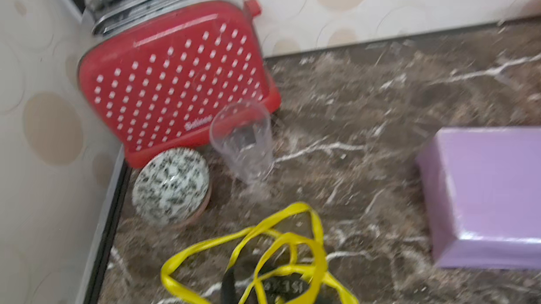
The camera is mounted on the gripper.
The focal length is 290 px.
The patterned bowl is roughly 11.0cm across.
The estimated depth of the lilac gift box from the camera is 29.1cm.
